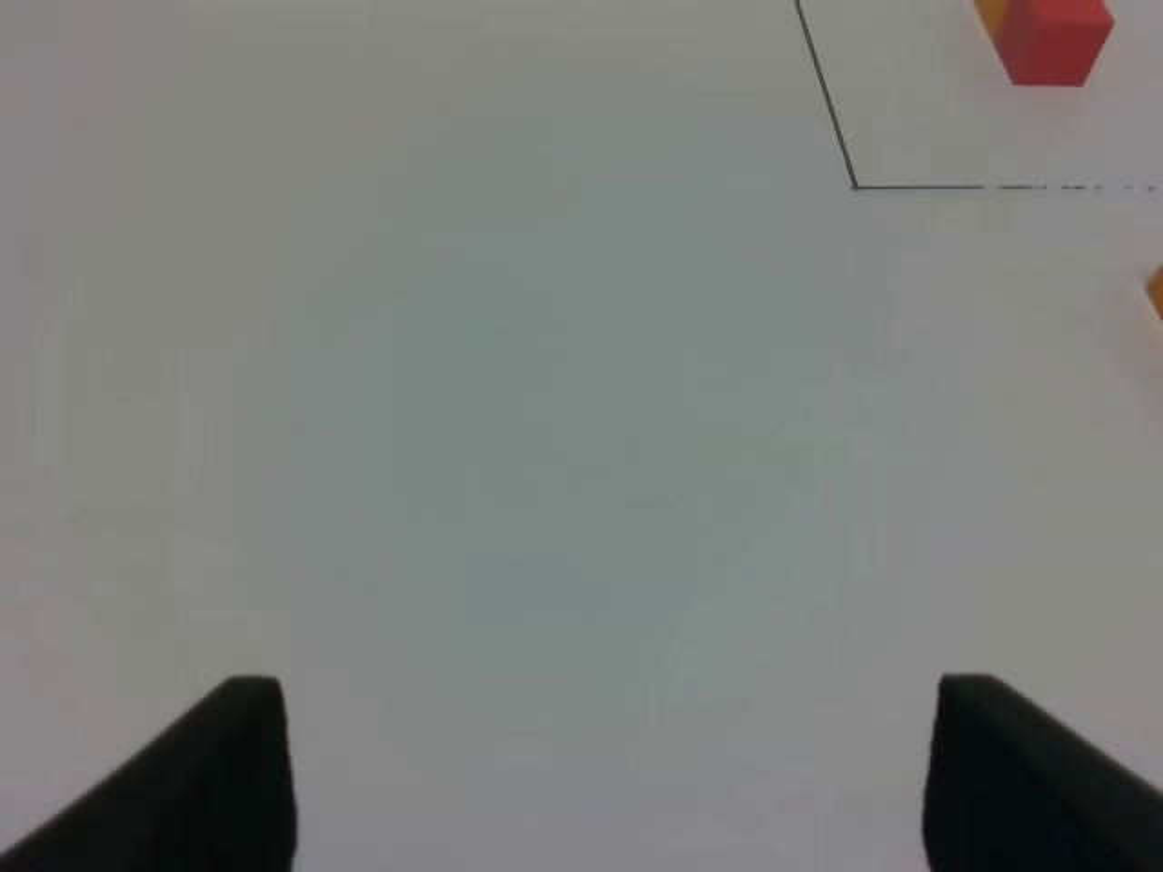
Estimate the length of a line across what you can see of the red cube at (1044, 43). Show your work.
Actual span: about 5.6 cm
Opposite edges: (996, 43), (1102, 43)
Span in pixels = 1102 - 996 = 106 px
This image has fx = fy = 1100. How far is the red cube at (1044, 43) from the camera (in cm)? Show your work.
Distance from the camera = focal length * actual span / span in pixels = 1100 * 5.6 / 106 = 58.1 cm
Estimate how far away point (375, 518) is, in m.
0.399
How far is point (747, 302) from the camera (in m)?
0.487
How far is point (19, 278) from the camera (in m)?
0.459
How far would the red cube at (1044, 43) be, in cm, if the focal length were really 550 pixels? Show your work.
Distance from the camera = focal length * actual span / span in pixels = 550 * 5.6 / 106 = 29.1 cm
